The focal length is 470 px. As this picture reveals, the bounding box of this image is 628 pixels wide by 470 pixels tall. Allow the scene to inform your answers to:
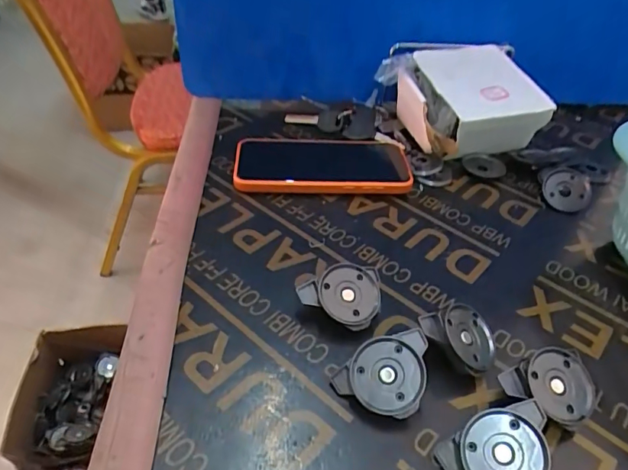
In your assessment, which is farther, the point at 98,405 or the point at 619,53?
the point at 98,405

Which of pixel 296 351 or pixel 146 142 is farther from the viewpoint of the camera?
pixel 146 142

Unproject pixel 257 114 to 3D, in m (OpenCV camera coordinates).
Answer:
(-0.067, -0.142, 0.552)

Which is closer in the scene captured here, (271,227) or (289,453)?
(289,453)

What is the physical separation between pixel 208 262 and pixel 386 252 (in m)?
0.141

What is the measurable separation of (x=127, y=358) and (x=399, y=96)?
38.0cm

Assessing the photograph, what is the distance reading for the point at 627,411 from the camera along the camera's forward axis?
285mm

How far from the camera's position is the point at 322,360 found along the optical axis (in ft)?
0.976

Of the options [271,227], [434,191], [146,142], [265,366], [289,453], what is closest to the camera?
[289,453]

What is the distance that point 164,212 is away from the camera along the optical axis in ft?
1.244

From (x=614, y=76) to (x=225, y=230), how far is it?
542 mm

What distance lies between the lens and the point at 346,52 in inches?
19.07

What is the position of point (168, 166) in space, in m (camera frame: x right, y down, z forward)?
(-0.334, -0.157, 1.075)

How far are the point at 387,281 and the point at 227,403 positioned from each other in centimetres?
14.9

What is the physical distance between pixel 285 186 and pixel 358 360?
0.641ft

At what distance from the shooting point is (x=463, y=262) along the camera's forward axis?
1.239 feet

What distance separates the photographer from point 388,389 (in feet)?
0.882

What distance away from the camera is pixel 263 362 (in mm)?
294

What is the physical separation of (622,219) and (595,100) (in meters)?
0.307

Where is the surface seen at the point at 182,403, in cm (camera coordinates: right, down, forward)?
(-7.6, 9.7, 27.0)

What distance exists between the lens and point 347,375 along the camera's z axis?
11.01 inches

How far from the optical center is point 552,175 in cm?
45.5

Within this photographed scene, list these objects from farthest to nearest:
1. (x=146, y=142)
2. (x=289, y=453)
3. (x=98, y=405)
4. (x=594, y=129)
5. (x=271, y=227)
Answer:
(x=146, y=142) > (x=98, y=405) > (x=594, y=129) > (x=271, y=227) > (x=289, y=453)
